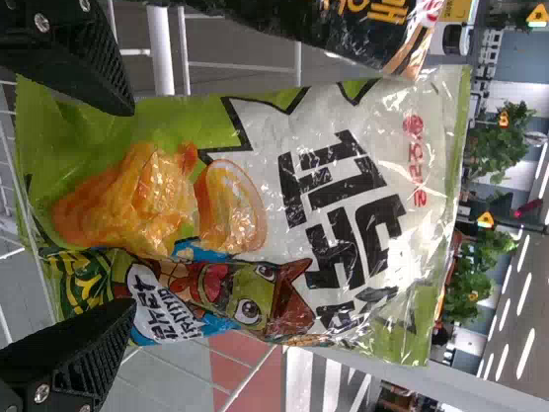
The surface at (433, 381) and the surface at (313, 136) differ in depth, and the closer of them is the surface at (313, 136).
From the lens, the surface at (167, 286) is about 0.21 metres away.
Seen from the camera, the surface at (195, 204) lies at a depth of 0.18 metres.
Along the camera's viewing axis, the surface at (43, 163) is 0.18 metres out.
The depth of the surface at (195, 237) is 0.19 metres.
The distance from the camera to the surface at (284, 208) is 0.18 metres.
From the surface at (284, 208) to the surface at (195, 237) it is 0.04 metres.
